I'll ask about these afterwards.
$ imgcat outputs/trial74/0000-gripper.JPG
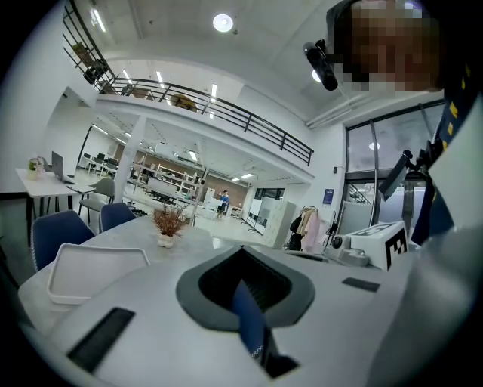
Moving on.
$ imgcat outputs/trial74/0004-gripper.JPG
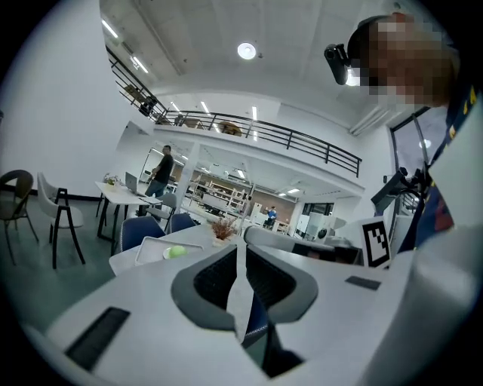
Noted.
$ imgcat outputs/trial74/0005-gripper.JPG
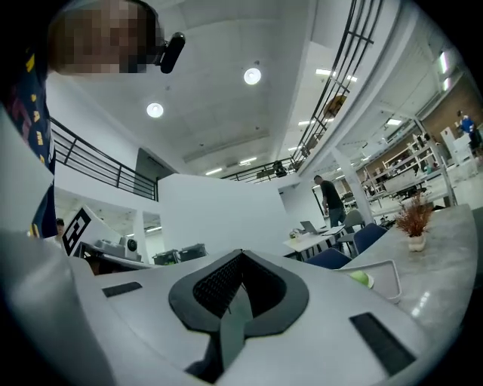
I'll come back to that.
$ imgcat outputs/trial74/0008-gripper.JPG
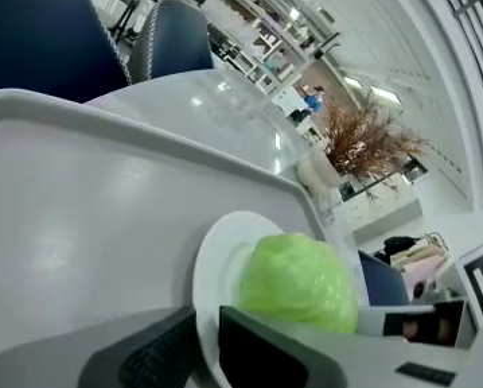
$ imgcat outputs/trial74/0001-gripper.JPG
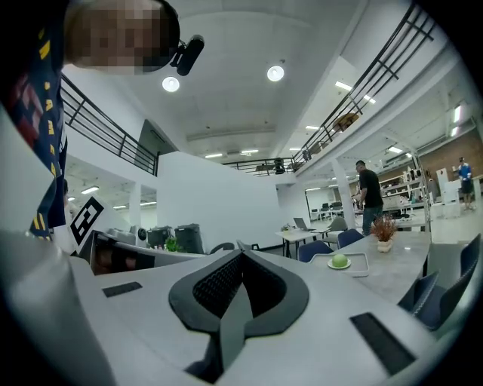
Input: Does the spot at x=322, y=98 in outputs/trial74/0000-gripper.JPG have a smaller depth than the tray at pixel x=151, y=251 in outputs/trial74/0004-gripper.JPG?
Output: No
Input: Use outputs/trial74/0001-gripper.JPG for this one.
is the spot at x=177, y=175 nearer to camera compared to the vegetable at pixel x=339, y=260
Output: No
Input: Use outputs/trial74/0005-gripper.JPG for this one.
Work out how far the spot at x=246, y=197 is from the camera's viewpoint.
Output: 3.20 meters
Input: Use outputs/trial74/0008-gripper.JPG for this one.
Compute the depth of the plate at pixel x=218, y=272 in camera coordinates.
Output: 0.12 meters
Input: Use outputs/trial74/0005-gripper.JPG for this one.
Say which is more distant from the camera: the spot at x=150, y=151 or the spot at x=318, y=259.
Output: The spot at x=150, y=151
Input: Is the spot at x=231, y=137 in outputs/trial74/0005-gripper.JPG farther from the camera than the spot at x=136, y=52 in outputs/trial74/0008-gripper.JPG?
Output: Yes
